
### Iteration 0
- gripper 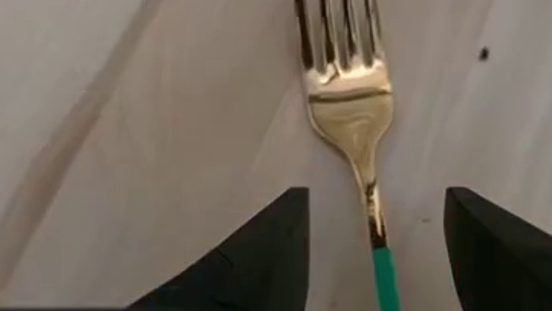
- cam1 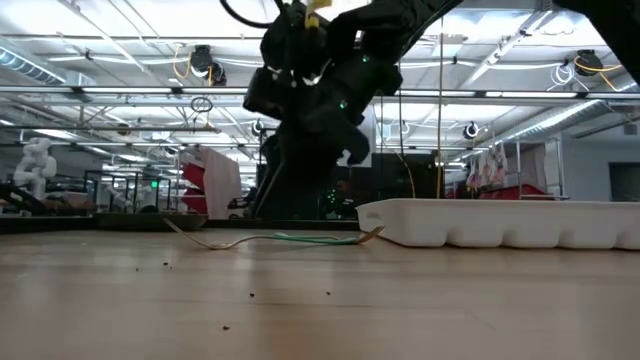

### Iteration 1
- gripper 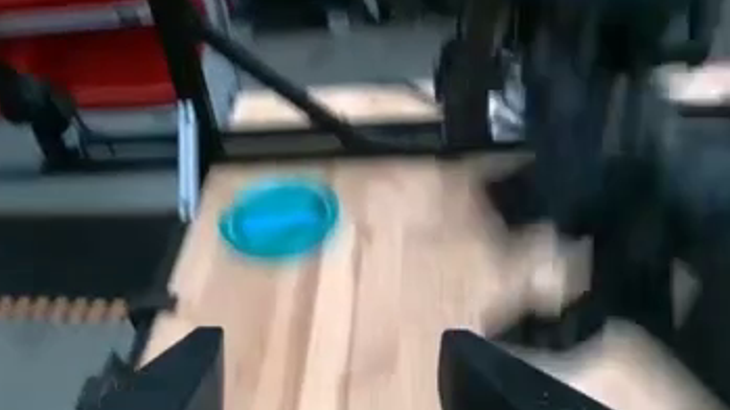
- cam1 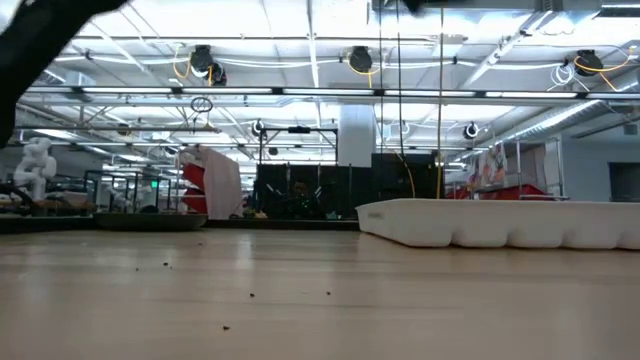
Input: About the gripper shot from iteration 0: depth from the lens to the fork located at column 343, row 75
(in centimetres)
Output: 14.1 cm
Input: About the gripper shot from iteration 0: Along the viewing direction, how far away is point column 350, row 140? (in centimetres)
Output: 13.9 cm
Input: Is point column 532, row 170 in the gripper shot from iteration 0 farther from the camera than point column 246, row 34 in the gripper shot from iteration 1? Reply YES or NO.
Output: NO
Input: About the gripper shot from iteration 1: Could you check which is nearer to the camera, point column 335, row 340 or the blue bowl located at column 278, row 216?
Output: point column 335, row 340
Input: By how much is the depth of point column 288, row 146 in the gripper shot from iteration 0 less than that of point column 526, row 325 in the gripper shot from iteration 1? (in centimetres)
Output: 18.2 cm
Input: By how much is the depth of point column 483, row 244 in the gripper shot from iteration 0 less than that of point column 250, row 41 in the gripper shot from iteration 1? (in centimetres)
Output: 301.7 cm
